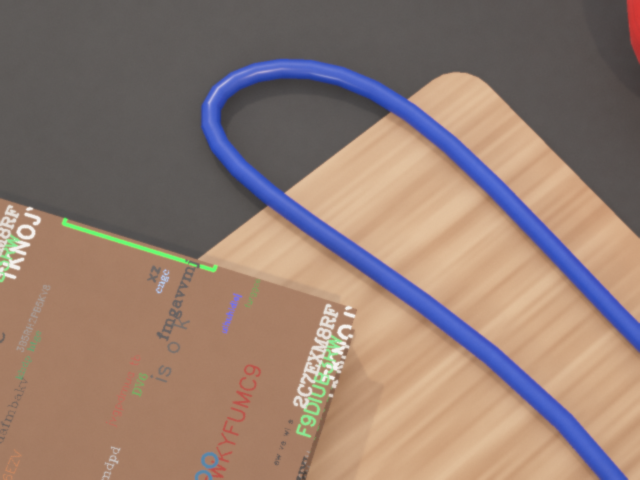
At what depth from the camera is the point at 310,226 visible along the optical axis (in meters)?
0.360

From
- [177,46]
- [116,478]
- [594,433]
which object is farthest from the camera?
[177,46]

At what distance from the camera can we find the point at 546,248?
35.9 cm

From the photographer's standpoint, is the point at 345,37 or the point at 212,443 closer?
the point at 212,443

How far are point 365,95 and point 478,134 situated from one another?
3.4cm

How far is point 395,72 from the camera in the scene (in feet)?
1.259

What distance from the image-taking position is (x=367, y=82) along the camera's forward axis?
1.232ft

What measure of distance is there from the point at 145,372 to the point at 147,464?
0.90 inches

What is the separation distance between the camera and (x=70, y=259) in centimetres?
34.2

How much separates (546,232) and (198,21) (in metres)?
0.118

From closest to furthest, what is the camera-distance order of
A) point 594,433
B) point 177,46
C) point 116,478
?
point 116,478 → point 594,433 → point 177,46

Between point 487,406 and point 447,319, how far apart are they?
0.081ft

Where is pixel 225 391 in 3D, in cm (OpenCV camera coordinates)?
(-2.3, 3.7, 33.0)

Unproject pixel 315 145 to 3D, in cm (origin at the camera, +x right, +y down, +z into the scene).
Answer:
(-0.1, -2.6, 37.5)

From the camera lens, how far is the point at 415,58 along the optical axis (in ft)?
1.265

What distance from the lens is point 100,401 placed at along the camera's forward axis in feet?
1.078

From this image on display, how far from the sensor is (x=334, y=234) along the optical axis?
35.9 cm

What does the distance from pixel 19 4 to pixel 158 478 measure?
0.152 m

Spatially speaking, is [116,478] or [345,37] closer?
[116,478]

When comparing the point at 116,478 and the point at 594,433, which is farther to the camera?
the point at 594,433

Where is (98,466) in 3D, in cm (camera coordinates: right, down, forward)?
(-5.3, 5.5, 32.3)

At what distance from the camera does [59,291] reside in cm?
33.9

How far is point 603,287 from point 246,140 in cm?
10.6
